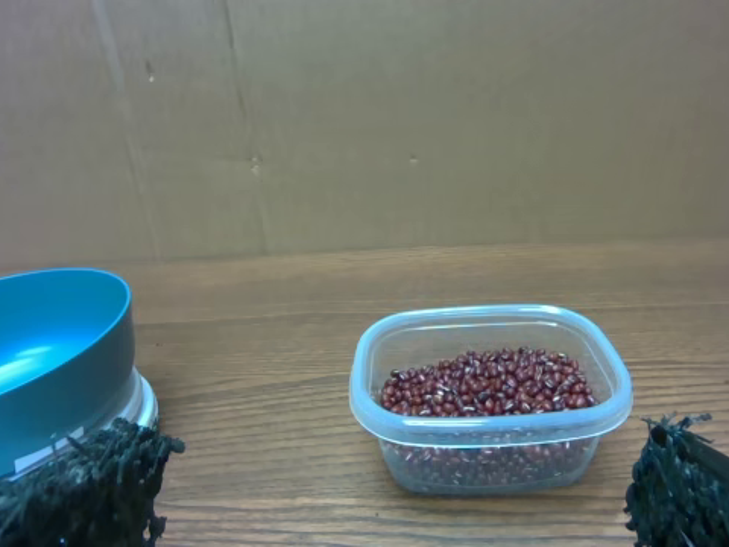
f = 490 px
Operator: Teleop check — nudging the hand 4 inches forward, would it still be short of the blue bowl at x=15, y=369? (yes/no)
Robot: yes
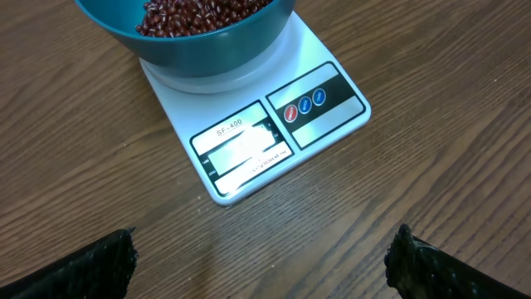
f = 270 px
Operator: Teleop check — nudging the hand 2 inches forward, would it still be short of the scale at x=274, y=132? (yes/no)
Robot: yes
